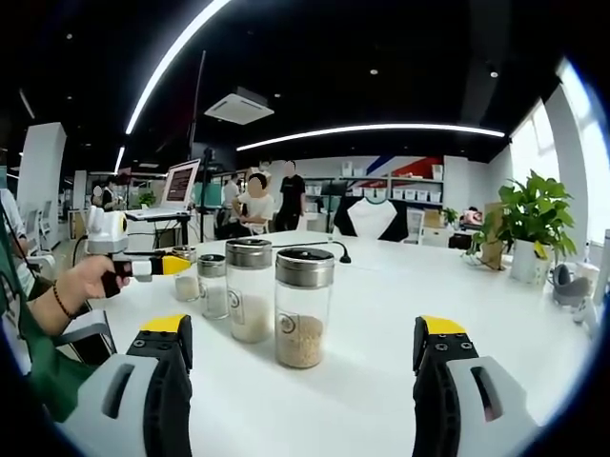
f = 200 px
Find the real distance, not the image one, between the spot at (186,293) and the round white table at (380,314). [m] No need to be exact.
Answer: Roughly 0.3 m.
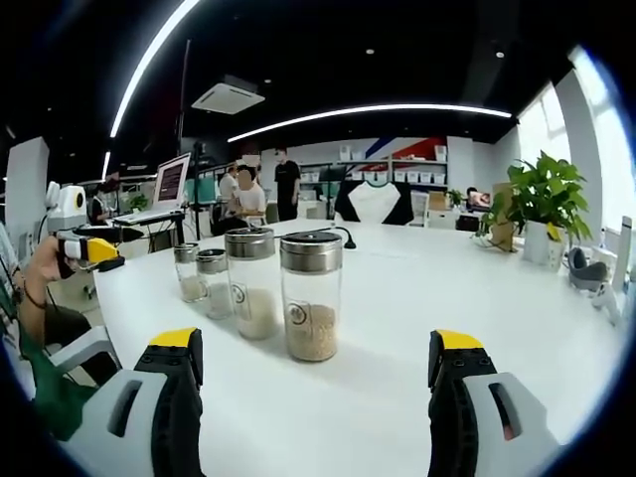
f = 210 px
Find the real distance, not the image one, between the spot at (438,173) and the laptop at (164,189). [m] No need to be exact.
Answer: Roughly 4.9 m.
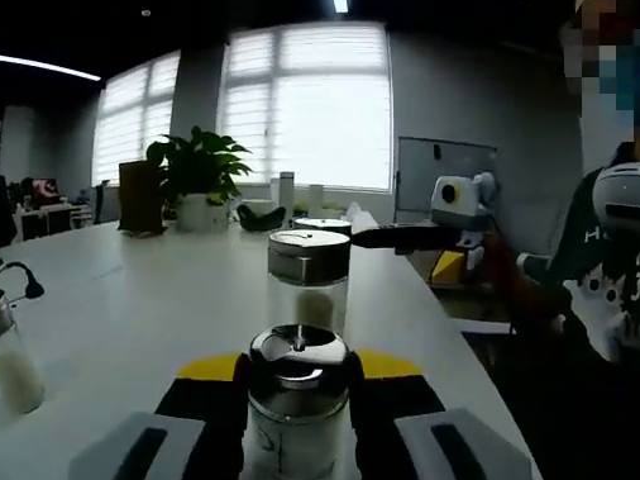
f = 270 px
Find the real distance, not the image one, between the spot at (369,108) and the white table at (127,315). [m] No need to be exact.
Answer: Roughly 2.4 m.
